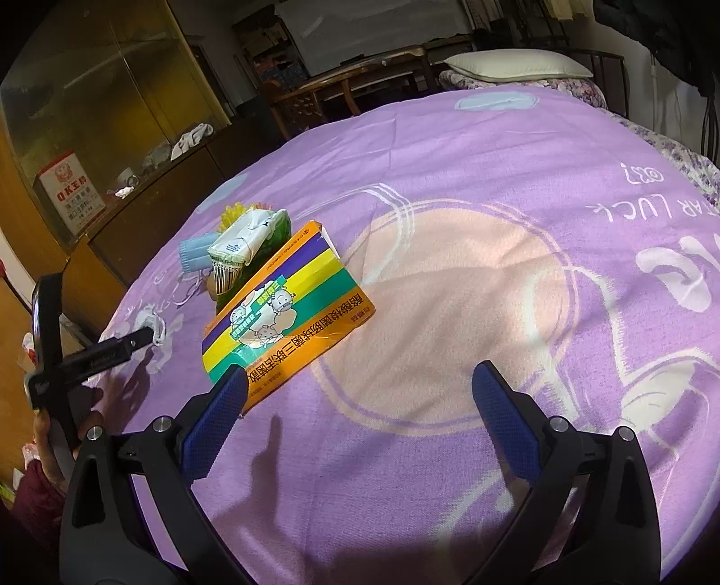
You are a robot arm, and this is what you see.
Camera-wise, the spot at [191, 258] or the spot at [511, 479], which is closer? The spot at [511, 479].
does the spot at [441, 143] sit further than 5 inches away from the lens Yes.
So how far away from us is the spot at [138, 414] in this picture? Approximately 6.6 inches.
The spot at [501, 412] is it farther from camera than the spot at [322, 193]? No.
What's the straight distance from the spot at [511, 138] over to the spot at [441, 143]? Approximately 3.2 inches.
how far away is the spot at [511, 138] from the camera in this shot Approximately 9.3 inches.
